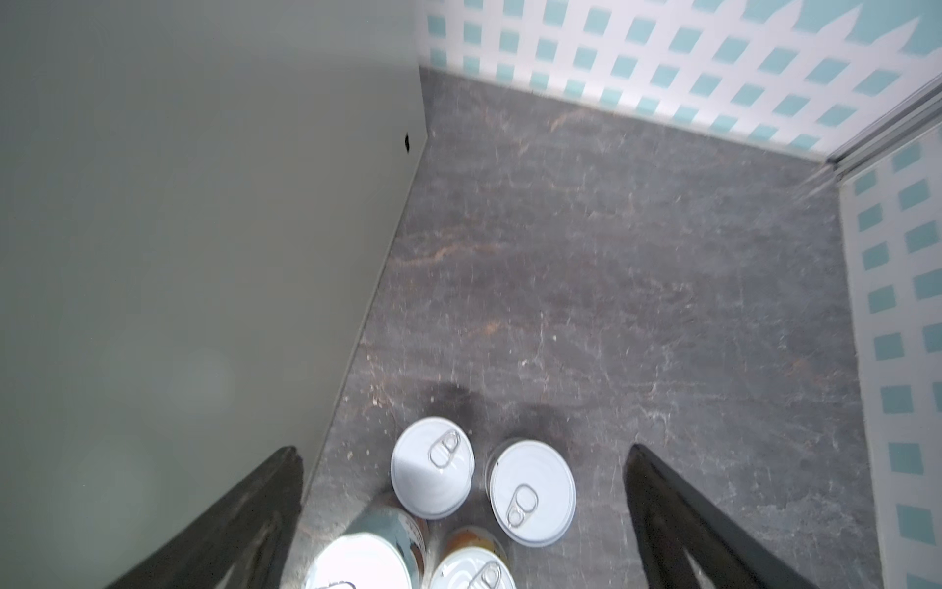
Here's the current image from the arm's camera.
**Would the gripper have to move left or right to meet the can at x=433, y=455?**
left

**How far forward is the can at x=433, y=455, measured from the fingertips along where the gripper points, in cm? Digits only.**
13.8

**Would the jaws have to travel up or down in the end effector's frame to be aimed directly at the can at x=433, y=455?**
down

